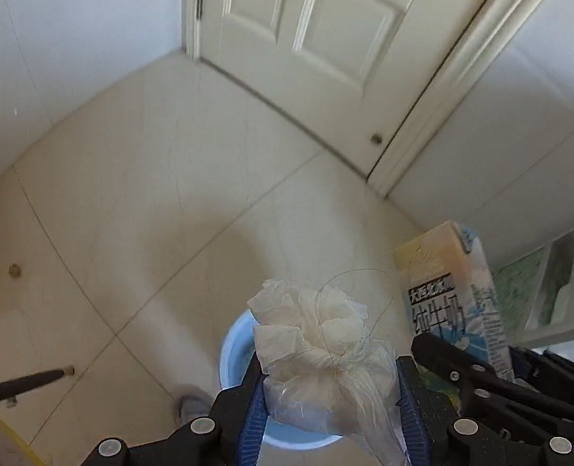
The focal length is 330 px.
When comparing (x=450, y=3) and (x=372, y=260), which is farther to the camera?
(x=372, y=260)

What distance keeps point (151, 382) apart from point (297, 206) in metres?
0.589

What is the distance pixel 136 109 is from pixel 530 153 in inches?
45.01

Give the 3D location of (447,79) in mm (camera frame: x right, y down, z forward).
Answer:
(341, -354, 624)

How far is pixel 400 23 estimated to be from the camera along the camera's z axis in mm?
620

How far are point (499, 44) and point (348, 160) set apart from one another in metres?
0.598

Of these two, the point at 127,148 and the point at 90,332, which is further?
the point at 127,148

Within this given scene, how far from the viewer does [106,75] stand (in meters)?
0.924

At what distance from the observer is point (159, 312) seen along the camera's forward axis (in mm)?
745

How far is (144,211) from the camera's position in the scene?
0.841 m

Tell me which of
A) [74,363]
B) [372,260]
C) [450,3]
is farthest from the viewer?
[372,260]

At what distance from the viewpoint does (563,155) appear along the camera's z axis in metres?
0.538

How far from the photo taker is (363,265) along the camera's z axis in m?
0.871

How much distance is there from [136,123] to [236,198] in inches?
17.38

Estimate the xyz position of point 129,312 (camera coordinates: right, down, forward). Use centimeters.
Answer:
(-38.8, 18.1, 73.1)

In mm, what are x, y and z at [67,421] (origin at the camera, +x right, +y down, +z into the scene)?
(-571, 436, 594)

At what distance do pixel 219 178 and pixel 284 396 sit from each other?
86.5 cm

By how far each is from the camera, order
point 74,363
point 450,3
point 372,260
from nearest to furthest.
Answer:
point 450,3 < point 74,363 < point 372,260

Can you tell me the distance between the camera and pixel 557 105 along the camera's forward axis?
0.491m

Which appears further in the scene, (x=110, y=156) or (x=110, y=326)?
(x=110, y=156)

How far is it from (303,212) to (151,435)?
694 millimetres

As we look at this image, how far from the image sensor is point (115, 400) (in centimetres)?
64.1

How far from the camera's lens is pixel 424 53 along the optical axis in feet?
2.080
